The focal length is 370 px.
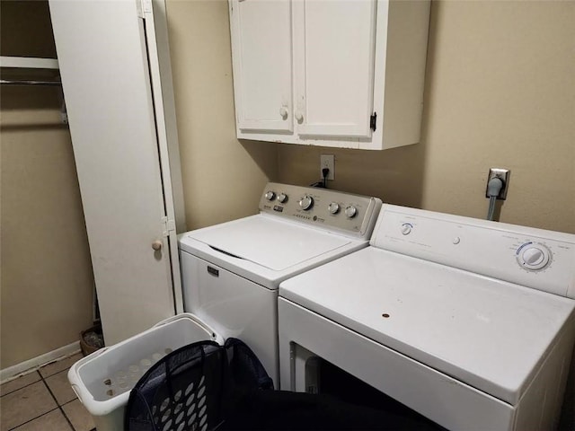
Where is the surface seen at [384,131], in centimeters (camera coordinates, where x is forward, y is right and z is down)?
(133, 34, -30)

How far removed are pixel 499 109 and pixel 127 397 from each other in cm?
159

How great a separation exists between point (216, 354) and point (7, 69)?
1621mm

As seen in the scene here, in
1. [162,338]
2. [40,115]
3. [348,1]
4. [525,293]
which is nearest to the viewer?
[525,293]

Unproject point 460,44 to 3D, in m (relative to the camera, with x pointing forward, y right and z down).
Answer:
(1.40, 0.65, -0.64)

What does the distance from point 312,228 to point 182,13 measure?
1.11m

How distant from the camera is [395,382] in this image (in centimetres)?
89

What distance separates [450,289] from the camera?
1114 millimetres

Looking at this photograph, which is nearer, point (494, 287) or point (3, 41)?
point (494, 287)

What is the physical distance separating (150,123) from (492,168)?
4.28ft

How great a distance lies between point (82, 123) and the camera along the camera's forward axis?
1489mm

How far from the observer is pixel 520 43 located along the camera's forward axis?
1271mm

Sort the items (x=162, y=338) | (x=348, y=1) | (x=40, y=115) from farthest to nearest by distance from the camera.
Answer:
(x=40, y=115)
(x=162, y=338)
(x=348, y=1)

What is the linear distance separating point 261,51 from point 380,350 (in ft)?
4.35

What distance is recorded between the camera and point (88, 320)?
218 cm

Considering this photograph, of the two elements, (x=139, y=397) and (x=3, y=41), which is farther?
(x=3, y=41)

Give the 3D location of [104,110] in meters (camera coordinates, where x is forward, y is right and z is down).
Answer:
(1.45, -0.71, -0.41)

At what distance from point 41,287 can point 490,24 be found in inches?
94.3

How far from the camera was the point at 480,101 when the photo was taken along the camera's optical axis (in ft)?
4.57

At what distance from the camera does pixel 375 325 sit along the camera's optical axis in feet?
3.04

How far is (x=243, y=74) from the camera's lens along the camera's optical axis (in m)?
1.77

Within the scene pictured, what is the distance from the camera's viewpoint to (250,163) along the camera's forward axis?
2039mm

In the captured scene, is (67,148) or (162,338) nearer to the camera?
(162,338)
